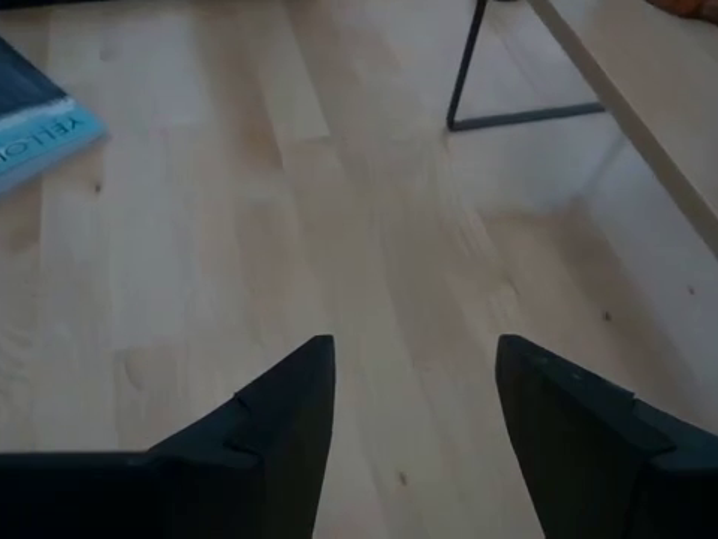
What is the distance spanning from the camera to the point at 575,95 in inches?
17.32

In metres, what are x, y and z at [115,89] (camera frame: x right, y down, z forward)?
(-0.205, -0.152, 0.411)

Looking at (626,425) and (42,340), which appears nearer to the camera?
(626,425)

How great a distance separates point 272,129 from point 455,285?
0.643 feet

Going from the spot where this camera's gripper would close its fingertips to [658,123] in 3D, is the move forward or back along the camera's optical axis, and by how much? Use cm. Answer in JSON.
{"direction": "forward", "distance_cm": 9.5}

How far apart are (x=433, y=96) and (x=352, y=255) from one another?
0.184m

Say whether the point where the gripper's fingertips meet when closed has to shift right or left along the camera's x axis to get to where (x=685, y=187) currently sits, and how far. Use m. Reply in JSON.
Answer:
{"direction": "right", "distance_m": 0.118}

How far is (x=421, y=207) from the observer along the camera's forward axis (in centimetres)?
36.2

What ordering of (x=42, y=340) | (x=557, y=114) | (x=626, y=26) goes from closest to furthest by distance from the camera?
1. (x=626, y=26)
2. (x=42, y=340)
3. (x=557, y=114)

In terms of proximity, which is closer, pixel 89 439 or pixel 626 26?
pixel 626 26

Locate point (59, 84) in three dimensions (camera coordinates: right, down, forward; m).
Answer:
(-0.252, -0.155, 0.411)

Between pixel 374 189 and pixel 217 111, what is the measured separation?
0.496 feet

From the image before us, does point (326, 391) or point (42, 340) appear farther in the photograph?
point (42, 340)

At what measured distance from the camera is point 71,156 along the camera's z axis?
37.0 centimetres

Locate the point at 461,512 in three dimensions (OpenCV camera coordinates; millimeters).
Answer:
(55, 129, 254)

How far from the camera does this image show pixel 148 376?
0.285 meters

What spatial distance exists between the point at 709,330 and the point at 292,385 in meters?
0.347

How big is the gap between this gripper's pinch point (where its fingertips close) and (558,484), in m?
0.040

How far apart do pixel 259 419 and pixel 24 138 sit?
0.398 meters

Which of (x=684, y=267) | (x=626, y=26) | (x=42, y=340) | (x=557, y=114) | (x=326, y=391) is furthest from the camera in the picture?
(x=557, y=114)

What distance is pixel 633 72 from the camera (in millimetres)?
222

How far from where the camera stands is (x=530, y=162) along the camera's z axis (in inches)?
15.44

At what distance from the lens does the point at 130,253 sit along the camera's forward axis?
32.8 centimetres

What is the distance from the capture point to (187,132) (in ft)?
1.278

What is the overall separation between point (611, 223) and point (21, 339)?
1.337 feet

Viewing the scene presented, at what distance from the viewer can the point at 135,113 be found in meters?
0.398

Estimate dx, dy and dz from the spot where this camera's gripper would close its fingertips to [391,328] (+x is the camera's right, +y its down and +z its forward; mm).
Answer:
(7, 19, 200)
